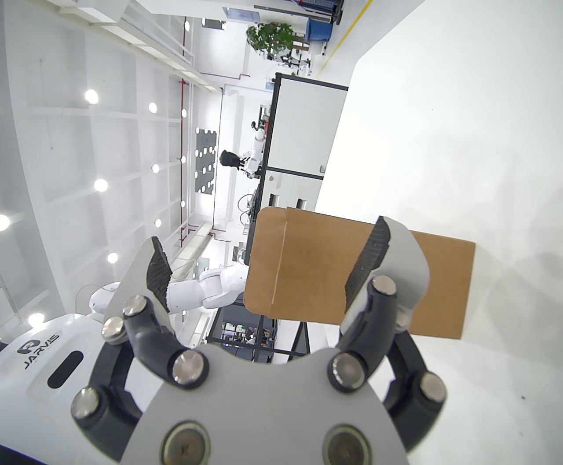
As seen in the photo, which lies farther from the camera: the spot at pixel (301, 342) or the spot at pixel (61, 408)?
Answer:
spot at pixel (301, 342)
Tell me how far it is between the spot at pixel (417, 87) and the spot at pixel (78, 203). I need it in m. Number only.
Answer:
4.87
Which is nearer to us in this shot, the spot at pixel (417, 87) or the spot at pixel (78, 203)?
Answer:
spot at pixel (417, 87)
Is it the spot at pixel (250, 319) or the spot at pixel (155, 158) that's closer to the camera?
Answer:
spot at pixel (250, 319)
